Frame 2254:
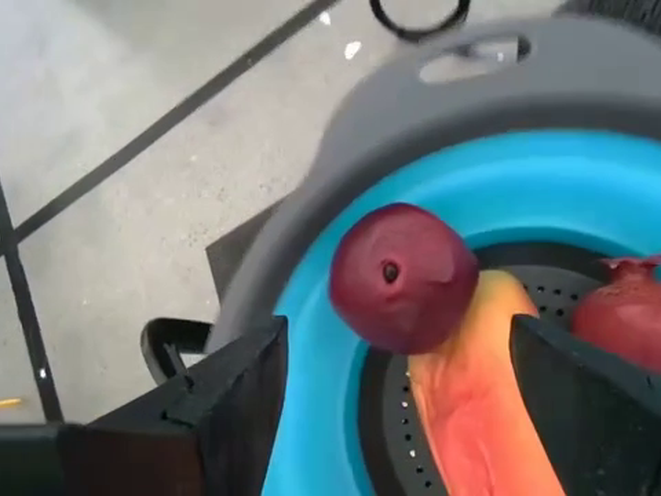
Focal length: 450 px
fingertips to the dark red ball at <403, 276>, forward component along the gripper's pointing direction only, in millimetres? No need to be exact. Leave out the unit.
16
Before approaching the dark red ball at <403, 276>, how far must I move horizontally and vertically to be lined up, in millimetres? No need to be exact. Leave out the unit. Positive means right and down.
3, -7
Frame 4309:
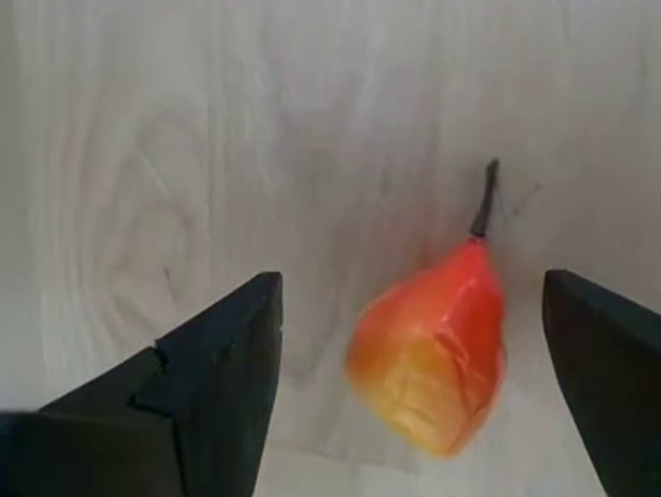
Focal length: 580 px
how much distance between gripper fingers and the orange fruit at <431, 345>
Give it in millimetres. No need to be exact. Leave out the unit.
21
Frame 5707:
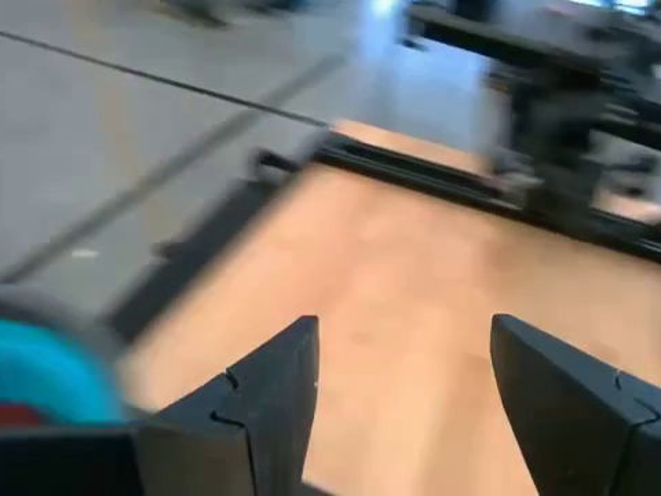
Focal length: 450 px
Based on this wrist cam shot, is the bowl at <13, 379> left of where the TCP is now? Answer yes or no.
Yes
